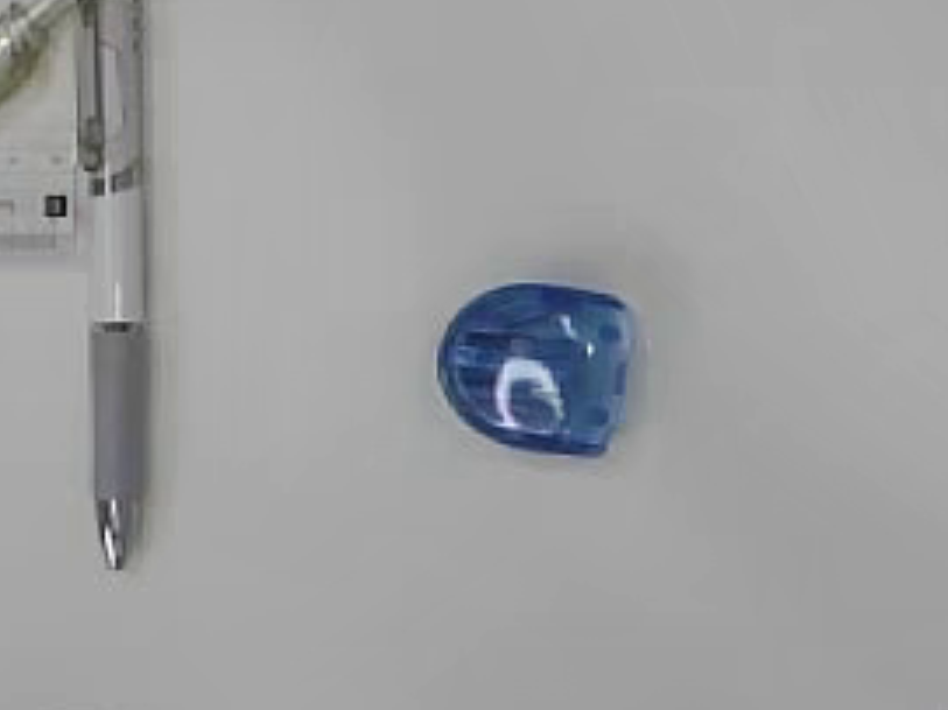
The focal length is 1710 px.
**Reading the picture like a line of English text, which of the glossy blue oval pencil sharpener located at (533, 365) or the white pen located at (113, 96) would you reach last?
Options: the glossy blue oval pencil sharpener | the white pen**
the glossy blue oval pencil sharpener

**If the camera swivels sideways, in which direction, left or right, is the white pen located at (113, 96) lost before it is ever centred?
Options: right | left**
right

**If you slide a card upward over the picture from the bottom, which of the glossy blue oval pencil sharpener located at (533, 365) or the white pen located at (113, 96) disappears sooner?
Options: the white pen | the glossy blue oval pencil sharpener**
the glossy blue oval pencil sharpener

